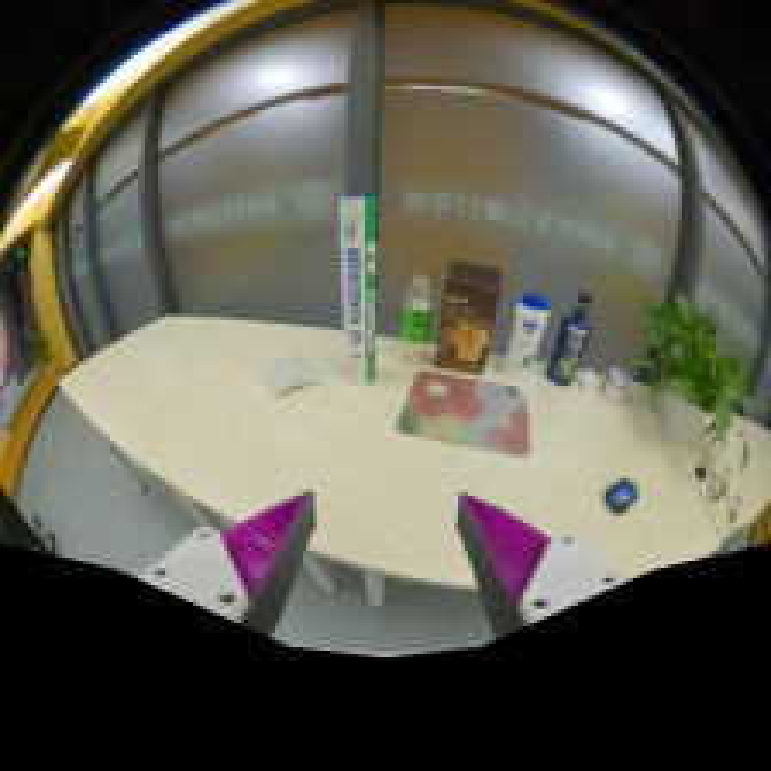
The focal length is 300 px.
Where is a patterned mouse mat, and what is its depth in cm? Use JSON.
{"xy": [466, 414], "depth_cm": 58.0}
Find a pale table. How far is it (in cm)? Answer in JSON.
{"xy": [242, 414], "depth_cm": 57.0}
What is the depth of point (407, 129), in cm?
54.8
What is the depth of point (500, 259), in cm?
71.3
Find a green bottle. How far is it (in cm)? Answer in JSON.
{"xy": [421, 321], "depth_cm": 64.6}
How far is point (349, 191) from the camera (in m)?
0.625
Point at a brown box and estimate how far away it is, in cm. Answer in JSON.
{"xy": [469, 318], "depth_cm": 61.3}
